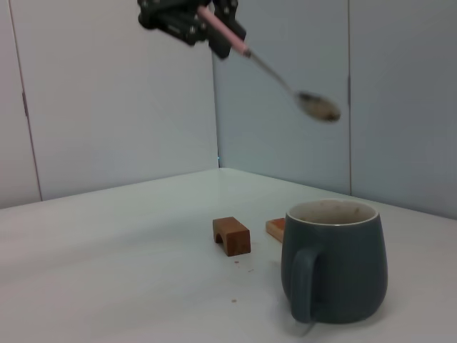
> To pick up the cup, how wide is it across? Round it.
9 centimeters
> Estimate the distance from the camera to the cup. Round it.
35 centimeters
